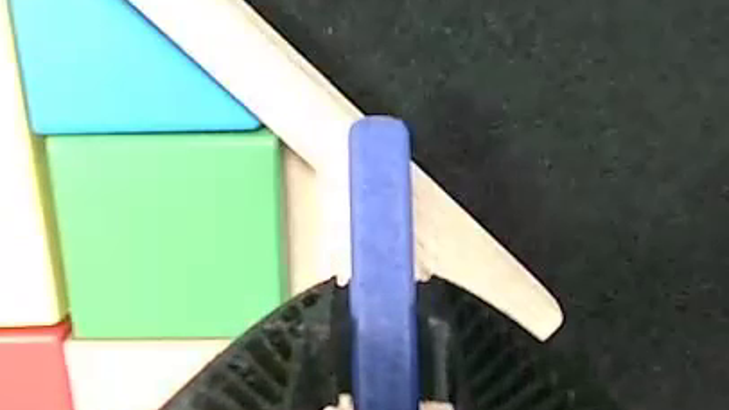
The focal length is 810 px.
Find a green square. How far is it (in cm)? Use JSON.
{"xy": [171, 241], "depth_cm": 14.2}
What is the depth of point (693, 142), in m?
0.146
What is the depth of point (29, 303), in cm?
14.3
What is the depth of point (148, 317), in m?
0.146
